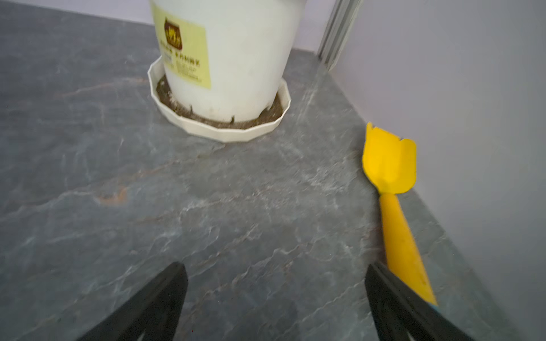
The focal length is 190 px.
<question>From the tips of the fingers, how far is it to the yellow shovel at <390, 165> in centimeters? Tell me briefly.</question>
<answer>Looks like 20.7 centimetres.</answer>
